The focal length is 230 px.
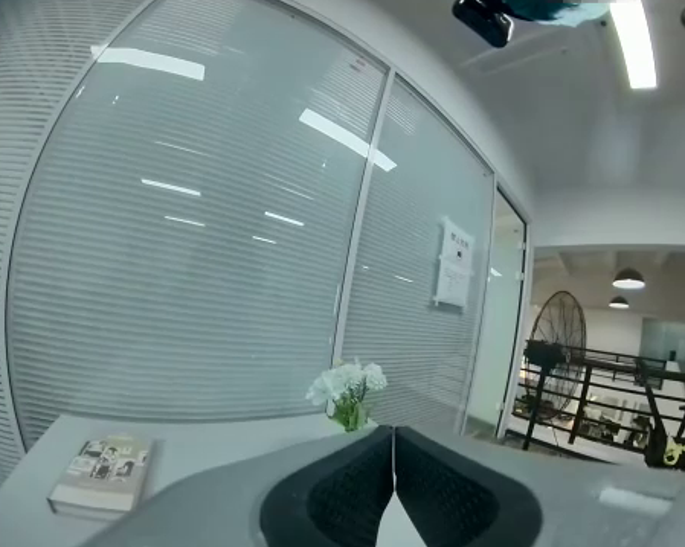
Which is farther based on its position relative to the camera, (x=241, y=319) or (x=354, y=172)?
(x=354, y=172)

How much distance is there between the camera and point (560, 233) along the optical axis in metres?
1.793

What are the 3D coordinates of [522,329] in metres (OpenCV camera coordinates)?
(1.756, 0.506, 1.774)

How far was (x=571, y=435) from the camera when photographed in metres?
1.160

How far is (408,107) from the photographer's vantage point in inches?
42.60

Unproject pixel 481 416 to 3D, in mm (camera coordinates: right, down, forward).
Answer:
(1125, 1181, 1436)

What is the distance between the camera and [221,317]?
65.7cm

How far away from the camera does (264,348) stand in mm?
707

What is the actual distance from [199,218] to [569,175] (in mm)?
3297

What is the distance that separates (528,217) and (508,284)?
856mm

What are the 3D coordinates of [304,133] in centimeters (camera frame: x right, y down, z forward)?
(-14.9, -50.3, 80.3)

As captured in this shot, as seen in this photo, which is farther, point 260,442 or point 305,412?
point 305,412

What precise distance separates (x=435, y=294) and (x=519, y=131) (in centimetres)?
217.9

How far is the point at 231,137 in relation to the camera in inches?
26.93

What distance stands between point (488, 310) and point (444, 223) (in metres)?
0.806

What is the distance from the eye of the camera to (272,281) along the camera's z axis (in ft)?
2.421

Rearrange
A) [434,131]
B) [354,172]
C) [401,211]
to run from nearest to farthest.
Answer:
[354,172], [401,211], [434,131]

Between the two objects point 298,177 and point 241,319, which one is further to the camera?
point 298,177

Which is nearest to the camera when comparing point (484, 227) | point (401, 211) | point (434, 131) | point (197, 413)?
point (197, 413)

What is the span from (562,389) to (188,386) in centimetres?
183.3

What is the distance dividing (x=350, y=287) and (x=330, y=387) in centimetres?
47.0

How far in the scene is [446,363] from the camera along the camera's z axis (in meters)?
1.153

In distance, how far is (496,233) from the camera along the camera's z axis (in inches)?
61.95
